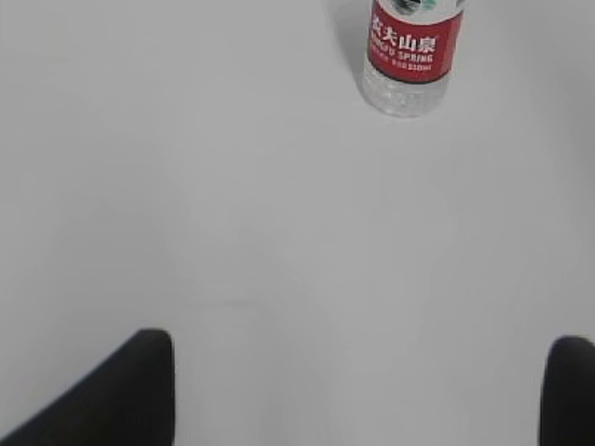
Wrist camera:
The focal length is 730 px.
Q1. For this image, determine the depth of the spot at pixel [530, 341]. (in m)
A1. 0.403 m

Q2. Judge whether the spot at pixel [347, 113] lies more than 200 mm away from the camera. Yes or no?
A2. yes

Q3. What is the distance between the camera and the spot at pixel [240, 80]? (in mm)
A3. 540 mm

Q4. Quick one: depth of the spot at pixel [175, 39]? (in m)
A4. 0.570 m

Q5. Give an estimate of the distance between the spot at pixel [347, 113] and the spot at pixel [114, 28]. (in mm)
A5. 201 mm

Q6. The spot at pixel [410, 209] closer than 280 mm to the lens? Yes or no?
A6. no

